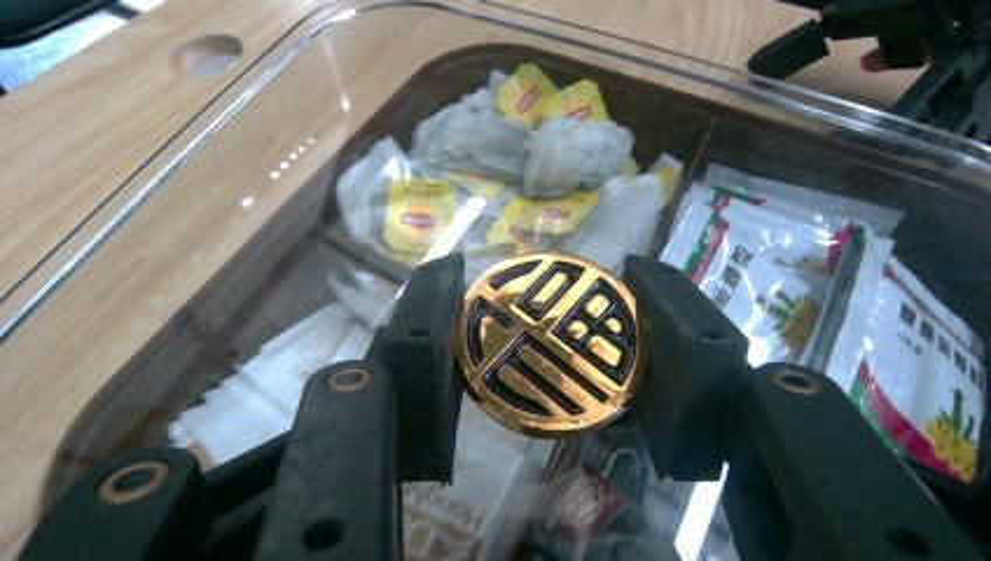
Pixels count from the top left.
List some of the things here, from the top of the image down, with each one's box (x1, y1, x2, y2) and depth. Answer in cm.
clear plastic box: [0, 2, 991, 505]; 26.3 cm
yellow tea bag: [496, 63, 559, 126]; 24.0 cm
yellow tea bag: [542, 79, 610, 122]; 23.3 cm
yellow tea bag: [650, 154, 682, 206]; 22.1 cm
yellow tea bag: [446, 173, 507, 201]; 22.2 cm
yellow tea bag: [383, 178, 456, 255]; 21.2 cm
yellow tea bag: [486, 192, 598, 245]; 21.6 cm
white paper packet: [659, 196, 844, 365]; 17.9 cm
white paper packet: [825, 229, 986, 482]; 15.9 cm
yellow tea bag: [388, 250, 425, 269]; 20.8 cm
white paper packet: [168, 304, 374, 468]; 18.4 cm
white paper packet: [402, 395, 552, 561]; 16.1 cm

